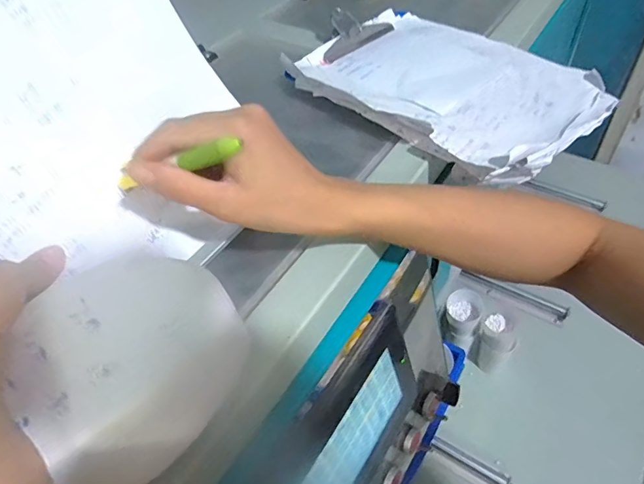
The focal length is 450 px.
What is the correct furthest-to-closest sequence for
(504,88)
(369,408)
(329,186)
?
(504,88) → (369,408) → (329,186)

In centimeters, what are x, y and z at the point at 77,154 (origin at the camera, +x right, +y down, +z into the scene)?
(-16.9, -6.1, 32.4)

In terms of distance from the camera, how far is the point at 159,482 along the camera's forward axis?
0.899 ft

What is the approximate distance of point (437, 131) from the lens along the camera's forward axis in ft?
1.282

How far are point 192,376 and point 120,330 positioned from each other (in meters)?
0.044

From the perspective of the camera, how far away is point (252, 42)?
58.0cm

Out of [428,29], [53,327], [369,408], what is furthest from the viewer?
[428,29]

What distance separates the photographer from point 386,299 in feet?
1.284

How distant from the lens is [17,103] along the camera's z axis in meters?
0.298

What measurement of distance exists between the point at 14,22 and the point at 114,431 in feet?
0.837

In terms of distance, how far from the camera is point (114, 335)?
239 millimetres

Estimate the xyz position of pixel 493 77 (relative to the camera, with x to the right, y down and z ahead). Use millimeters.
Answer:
(176, -168, 443)

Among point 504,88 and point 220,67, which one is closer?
point 504,88

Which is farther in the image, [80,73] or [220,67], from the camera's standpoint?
[220,67]

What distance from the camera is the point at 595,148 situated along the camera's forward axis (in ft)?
4.660

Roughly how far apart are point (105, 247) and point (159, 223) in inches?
1.55

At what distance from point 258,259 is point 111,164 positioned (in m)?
0.126

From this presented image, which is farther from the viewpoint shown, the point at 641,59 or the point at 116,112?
the point at 641,59

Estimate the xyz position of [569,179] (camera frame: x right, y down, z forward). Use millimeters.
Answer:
(695, -175, 1209)

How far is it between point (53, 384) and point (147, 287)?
6.1cm

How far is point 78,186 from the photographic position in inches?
12.84

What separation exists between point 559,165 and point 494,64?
0.888 metres

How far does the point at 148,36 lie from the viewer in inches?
13.69
